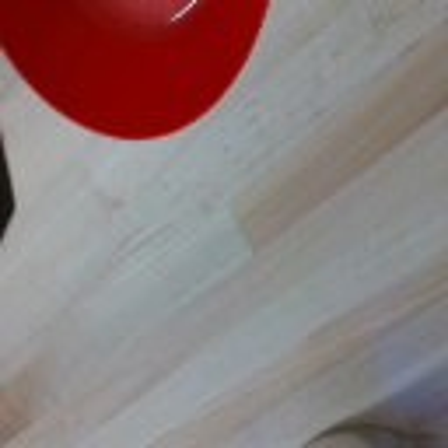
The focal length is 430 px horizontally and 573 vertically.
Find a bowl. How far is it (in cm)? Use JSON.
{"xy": [138, 57], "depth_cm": 20.4}
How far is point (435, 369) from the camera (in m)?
0.309
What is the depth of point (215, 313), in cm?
28.6
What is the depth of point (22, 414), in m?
0.325
